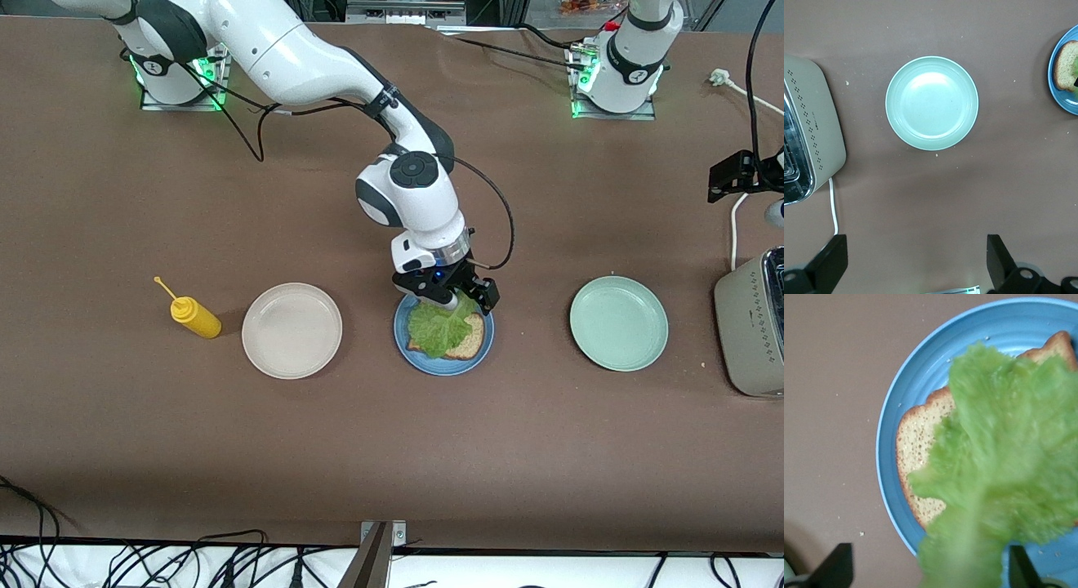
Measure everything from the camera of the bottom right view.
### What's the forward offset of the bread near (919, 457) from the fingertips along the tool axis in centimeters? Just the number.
5.0

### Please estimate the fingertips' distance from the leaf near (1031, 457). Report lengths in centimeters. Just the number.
7.9

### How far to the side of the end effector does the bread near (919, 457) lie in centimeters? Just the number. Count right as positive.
-1.3

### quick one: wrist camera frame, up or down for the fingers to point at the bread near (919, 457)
up

